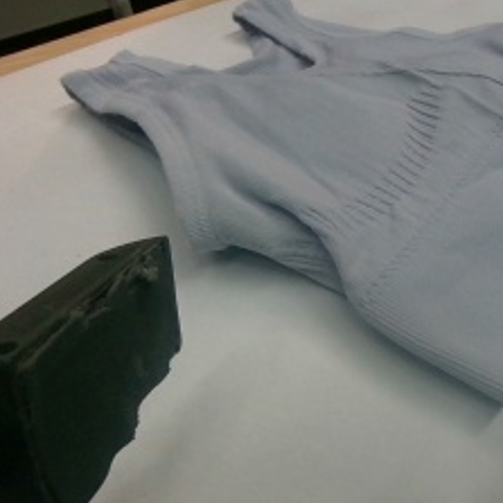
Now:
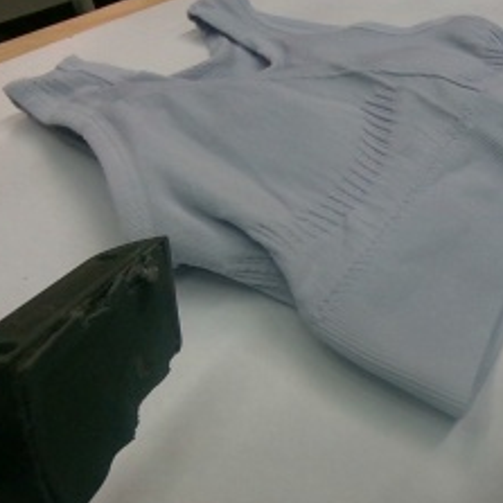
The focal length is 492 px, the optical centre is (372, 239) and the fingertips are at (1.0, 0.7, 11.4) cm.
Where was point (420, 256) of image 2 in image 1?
[465, 247]
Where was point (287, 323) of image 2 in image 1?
[332, 307]
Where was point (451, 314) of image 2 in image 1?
[496, 304]
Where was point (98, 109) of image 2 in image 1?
[152, 98]
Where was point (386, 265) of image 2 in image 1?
[433, 253]
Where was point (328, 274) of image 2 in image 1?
[376, 259]
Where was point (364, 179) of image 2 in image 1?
[410, 172]
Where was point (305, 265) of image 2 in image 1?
[354, 249]
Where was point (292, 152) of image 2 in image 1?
[339, 143]
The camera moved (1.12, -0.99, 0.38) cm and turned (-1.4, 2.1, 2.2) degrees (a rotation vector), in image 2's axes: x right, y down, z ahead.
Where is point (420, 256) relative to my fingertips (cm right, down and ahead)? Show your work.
Match in image 1: (465, 247)
Lens distortion: small
Without the rotation = (465, 247) rotated by (1.4, -2.1, -2.2) degrees = (446, 232)
Shift in x = 446 - 420 = 26 px
Pixels from centre = 446 - 372 = 74 px
Depth = (focal length × move right - pixels from centre × move ahead) / shift = (492 × 1.12 - 74 × 0.38) / 26 = (551.04 - 28.12) / 26 = 522.92 / 26 = 20.1 cm
Right of the camera = (x - centre x) × depth / focal length = (420 - 372) × 20.1 / 492 = 2.0 cm
Down from the camera = (y - centre y) × depth / focal length = (256 - 239) × 20.1 / 492 = 0.7 cm
From the fingertips = (right, down, depth) - fingertips = (2.0, 0.7, 20.1) - (1.0, 0.7, 11.4) = (1.0, 0.0, 8.7) cm
Between the fingers? no
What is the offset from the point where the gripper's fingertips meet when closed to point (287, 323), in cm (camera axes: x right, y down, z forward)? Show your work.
Match in image 1: (332, 307)
Lens distortion: small
Without the rotation = (332, 307) rotated by (1.4, -2.1, -2.2) degrees = (316, 297)
Shift in x = 316 - 287 = 29 px
Pixels from centre = 316 - 372 = -56 px
Depth = (focal length × move right - pixels from centre × move ahead) / shift = (492 × 1.12 - (-56) × 0.38) / 29 = (551.04 - (-21.28)) / 29 = 572.32 / 29 = 19.7 cm
Right of the camera = (x - centre x) × depth / focal length = (287 - 372) × 19.7 / 492 = -3.4 cm
Down from the camera = (y - centre y) × depth / focal length = (323 - 239) × 19.7 / 492 = 3.4 cm
From the fingertips = (right, down, depth) - fingertips = (-3.4, 3.4, 19.7) - (1.0, 0.7, 11.4) = (-4.4, 2.7, 8.3) cm
Between the fingers? no
